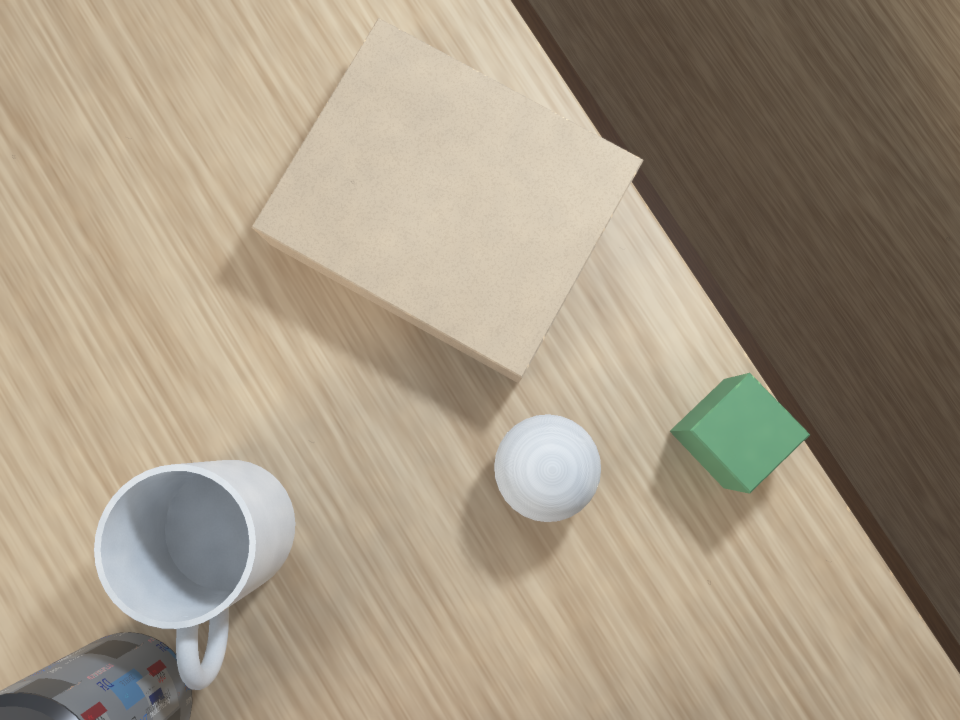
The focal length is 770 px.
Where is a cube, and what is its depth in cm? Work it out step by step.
Position in the image: (739, 433)
Edge pixels: (704, 467), (775, 399)
Apparent size = sqrt((775 - 704)^2 + (467 - 399)^2) = 98 px
Actual size ≈ 5.2 cm
Distance from the camera = focal length * actual size / apparent size = 770 * 5.2 / 98 = 40.9 cm
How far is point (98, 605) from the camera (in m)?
0.429
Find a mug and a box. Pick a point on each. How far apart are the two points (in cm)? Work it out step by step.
Mug: pixel (193, 550), depth ≈ 42.9 cm
Box: pixel (447, 199), depth ≈ 41.3 cm
Offset across the image ≈ 24.0 cm
Depth offset = 42.9 - 41.3 = 1.6 cm
Total distance = sqrt(offset across the image^2 + depth offset^2) = sqrt(24.0^2 + 1.6^2) = 24.1 cm
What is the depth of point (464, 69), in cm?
42.0
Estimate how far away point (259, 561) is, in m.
0.367
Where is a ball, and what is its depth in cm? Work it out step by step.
Position in the image: (547, 468)
Edge pixels: (510, 430), (585, 505)
Apparent size = sqrt((585 - 510)^2 + (505 - 430)^2) = 106 px
Actual size ≈ 5.4 cm
Distance from the camera = focal length * actual size / apparent size = 770 * 5.4 / 106 = 39.2 cm
